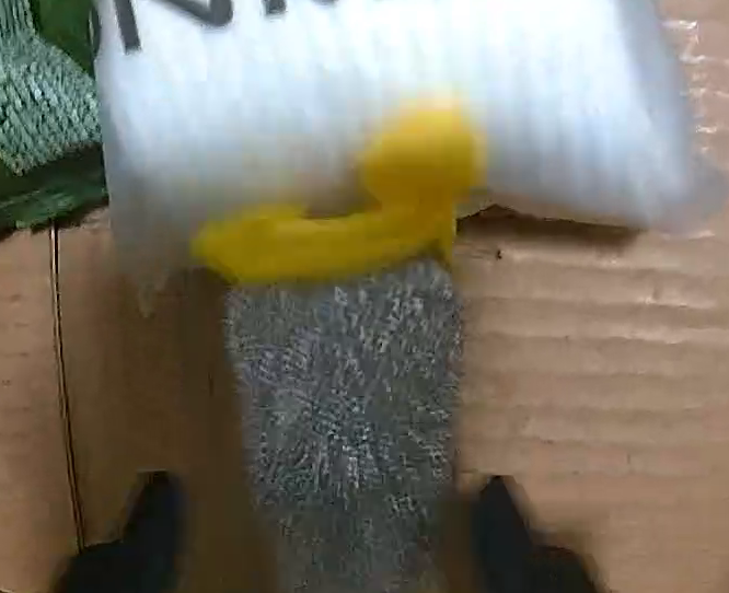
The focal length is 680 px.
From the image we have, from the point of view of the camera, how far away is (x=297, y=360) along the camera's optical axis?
101 mm

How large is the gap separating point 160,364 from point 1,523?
0.078m

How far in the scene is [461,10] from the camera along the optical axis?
8.2 centimetres

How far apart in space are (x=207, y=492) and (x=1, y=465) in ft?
0.208

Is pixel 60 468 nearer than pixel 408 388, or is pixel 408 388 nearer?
pixel 408 388

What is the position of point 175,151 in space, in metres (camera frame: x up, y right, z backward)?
(0.020, -0.025, -0.088)

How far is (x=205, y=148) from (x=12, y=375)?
11.2cm

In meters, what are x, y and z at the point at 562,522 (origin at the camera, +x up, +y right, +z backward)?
(-0.053, 0.048, -0.150)

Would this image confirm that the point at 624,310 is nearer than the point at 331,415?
No

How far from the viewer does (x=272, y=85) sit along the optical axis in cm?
8.5

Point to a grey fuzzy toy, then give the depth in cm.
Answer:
[353, 472], 10.6 cm

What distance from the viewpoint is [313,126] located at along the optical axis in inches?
3.42

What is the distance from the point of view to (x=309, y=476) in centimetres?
10.7

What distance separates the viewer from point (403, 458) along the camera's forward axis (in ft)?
0.352

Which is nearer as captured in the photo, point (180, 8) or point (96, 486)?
point (180, 8)

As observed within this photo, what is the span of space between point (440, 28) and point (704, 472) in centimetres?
12.2

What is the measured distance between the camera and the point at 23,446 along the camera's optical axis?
166 mm

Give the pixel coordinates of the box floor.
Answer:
(659, 362)

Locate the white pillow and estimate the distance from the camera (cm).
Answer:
(385, 12), 8.2 cm

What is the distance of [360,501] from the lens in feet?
0.354
